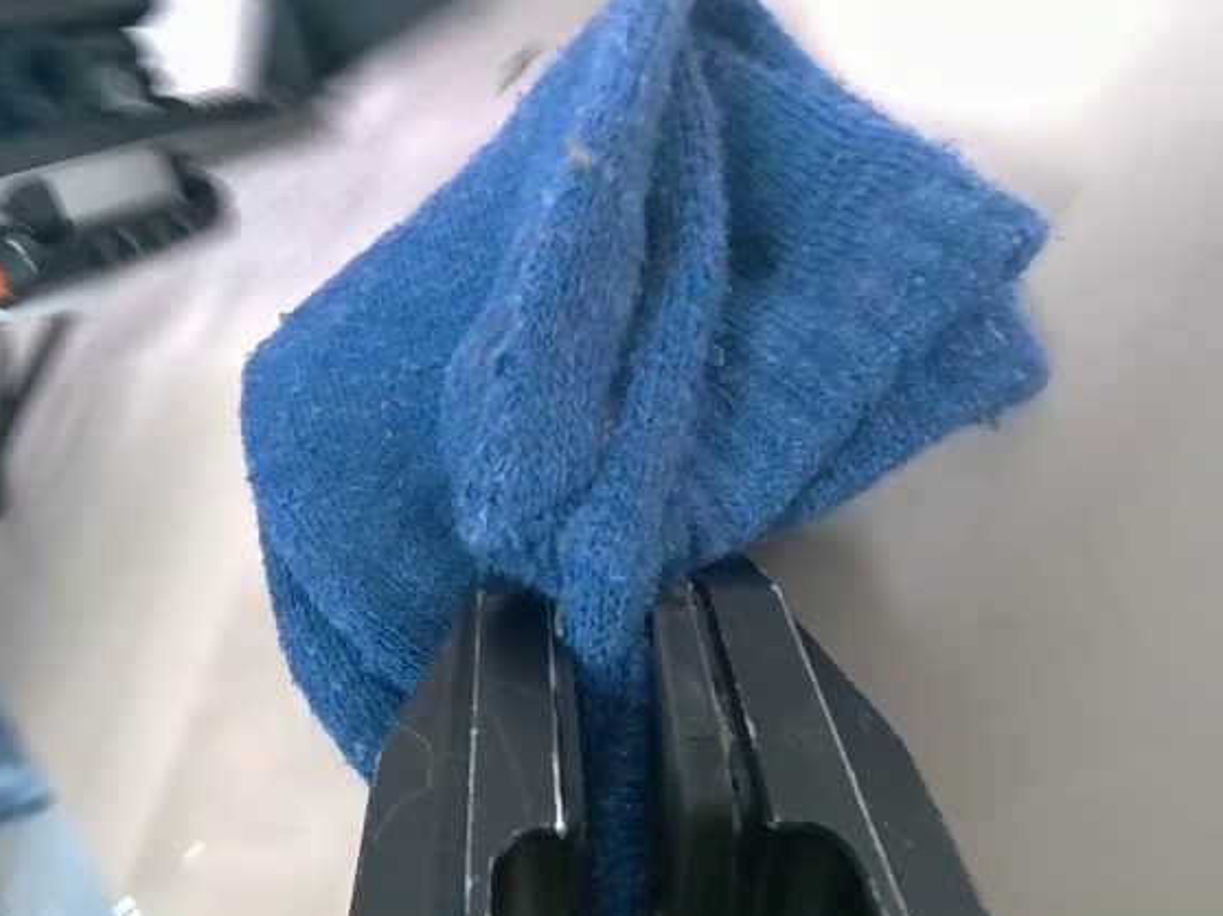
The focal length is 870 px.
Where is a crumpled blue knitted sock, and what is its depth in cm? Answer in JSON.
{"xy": [698, 340], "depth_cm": 8.5}
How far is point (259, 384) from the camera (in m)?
0.113
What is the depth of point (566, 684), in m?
0.068
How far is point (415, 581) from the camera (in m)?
0.089
